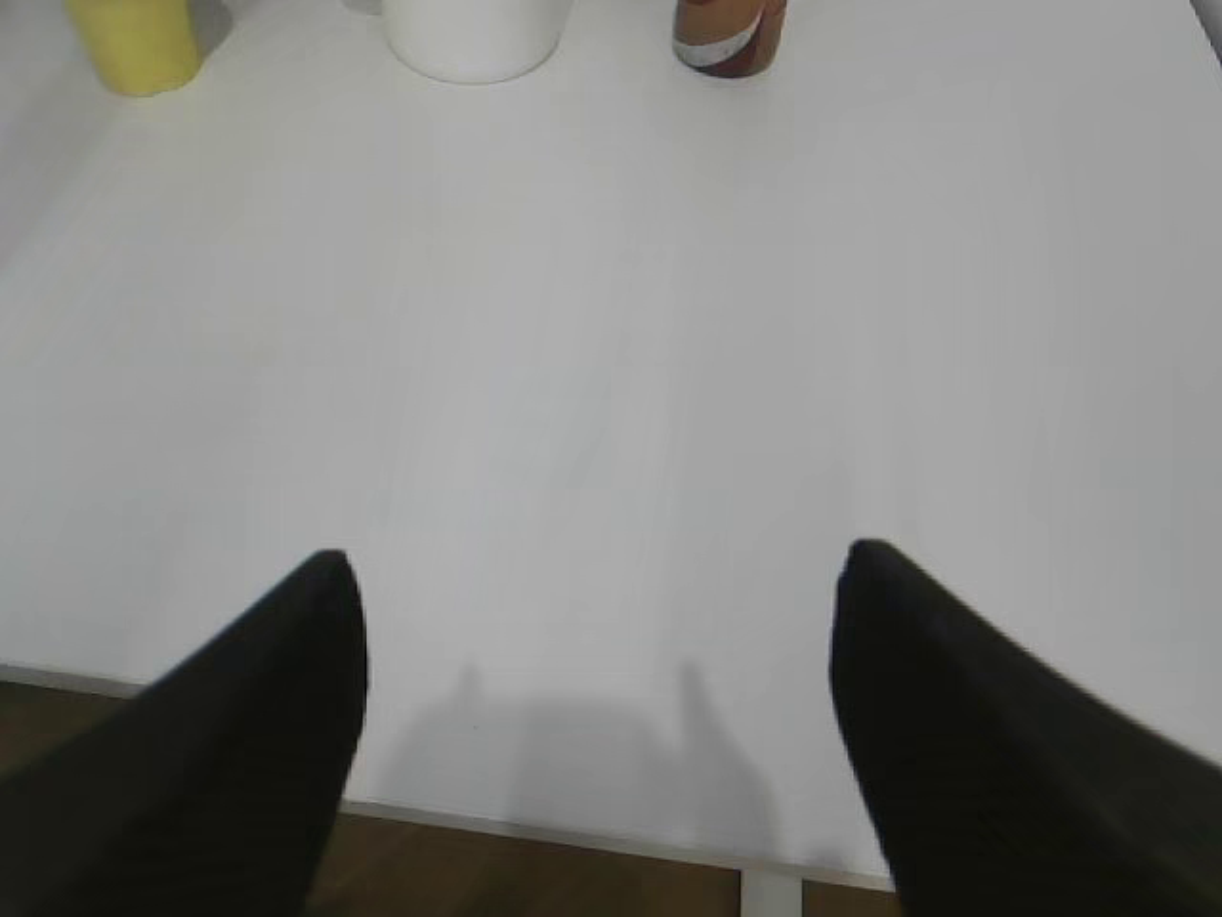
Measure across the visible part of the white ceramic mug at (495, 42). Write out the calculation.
Actual span ~ 8.1 cm
Edges: (390, 42), (556, 42)
Apparent span = 556 - 390 = 166 px
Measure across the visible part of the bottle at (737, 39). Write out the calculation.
Actual span ~ 5.1 cm
Edges: (674, 39), (778, 39)
Apparent span = 778 - 674 = 104 px
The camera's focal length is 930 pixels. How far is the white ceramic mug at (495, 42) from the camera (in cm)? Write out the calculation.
Distance from the camera = focal length * actual span / apparent span = 930 * 8.1 / 166 = 45.4 cm
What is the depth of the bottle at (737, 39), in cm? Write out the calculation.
Distance from the camera = focal length * actual span / apparent span = 930 * 5.1 / 104 = 45.6 cm
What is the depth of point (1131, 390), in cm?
35.6
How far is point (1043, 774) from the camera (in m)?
0.073
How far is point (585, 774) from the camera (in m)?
0.273
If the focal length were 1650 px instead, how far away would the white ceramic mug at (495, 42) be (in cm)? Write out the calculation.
Distance from the camera = focal length * actual span / apparent span = 1650 * 8.1 / 166 = 80.5 cm
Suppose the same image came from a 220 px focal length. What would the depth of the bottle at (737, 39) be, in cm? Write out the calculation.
Distance from the camera = focal length * actual span / apparent span = 220 * 5.1 / 104 = 10.8 cm
